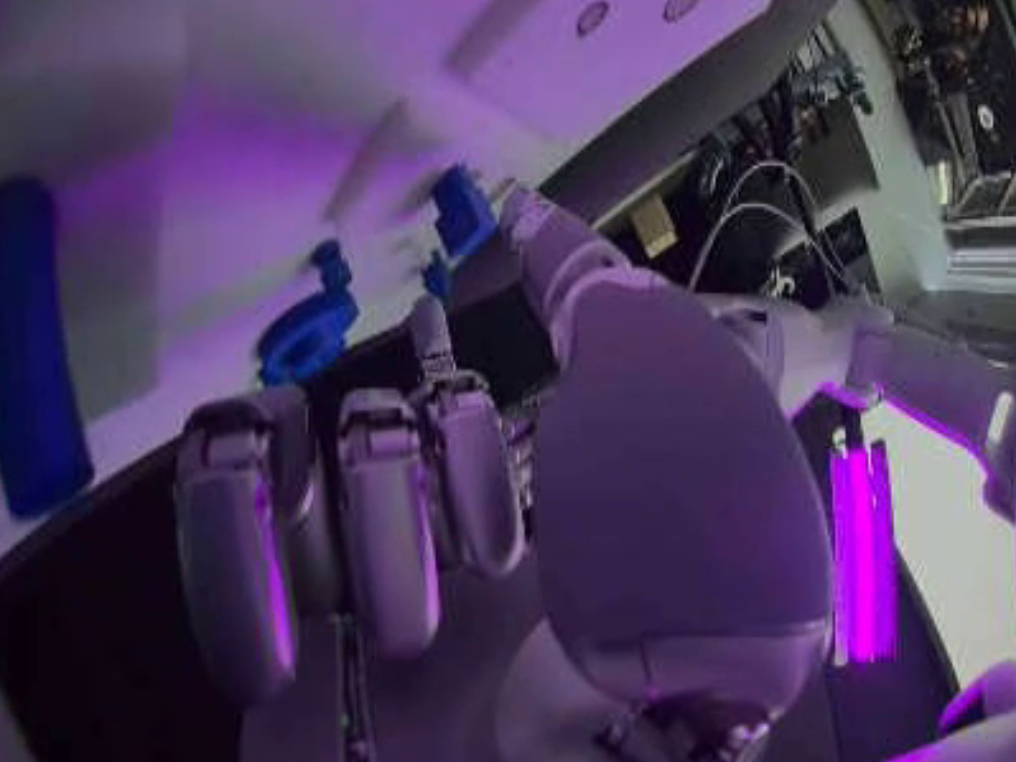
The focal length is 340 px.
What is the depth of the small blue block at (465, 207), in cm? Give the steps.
True size: about 2.2 cm
Opposite edges: (437, 222), (485, 198)
Size in the image = sqrt((485 - 437)^2 + (222 - 198)^2) = 54 px
Depth = focal length * true size / size in the image = 340 * 2.2 / 54 = 13.9 cm
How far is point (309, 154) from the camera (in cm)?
8.0
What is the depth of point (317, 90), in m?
0.064
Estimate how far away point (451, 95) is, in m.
0.098
